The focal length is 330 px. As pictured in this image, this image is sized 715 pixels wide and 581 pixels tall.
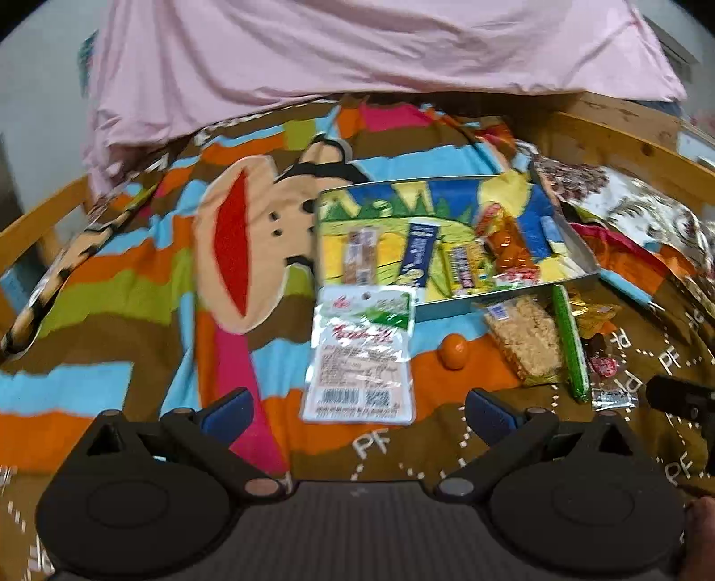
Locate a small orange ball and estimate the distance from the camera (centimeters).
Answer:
(454,351), 30.4 centimeters

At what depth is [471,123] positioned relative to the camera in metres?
0.636

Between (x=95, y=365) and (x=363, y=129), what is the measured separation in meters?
0.563

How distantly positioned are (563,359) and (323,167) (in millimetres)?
466

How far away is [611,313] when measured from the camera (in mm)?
270

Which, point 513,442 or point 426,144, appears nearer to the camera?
point 513,442

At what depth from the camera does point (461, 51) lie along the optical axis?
51.8cm

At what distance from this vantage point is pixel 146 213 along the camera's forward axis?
0.495 meters

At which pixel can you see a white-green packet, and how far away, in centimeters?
(359, 352), 32.4 centimeters

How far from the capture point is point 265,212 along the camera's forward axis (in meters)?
0.471

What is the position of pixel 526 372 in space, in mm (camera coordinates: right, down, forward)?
(154, 57, 274)

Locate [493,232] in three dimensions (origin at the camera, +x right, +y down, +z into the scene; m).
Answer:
(0.183, -0.107, 0.418)

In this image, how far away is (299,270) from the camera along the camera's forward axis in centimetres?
41.0

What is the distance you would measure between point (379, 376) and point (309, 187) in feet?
1.118

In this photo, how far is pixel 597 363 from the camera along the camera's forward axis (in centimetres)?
25.8

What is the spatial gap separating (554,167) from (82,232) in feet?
3.066

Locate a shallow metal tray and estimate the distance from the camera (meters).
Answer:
[586, 259], 0.370 meters

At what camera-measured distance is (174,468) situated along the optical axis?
0.060 metres

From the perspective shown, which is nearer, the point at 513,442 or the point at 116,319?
the point at 513,442
